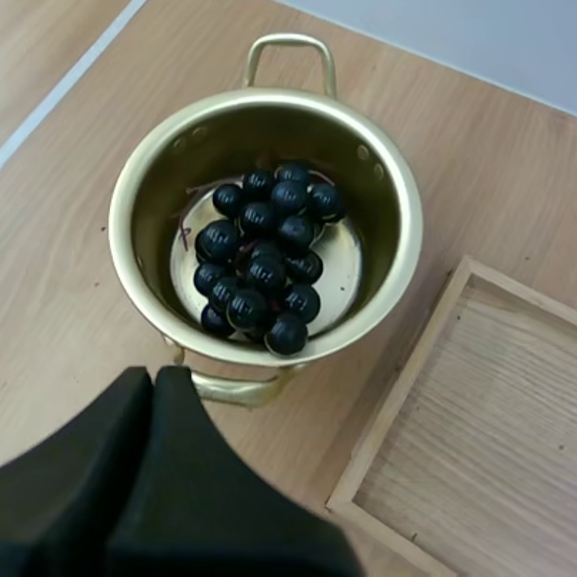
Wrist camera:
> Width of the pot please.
165 mm
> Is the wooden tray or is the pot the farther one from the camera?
The pot
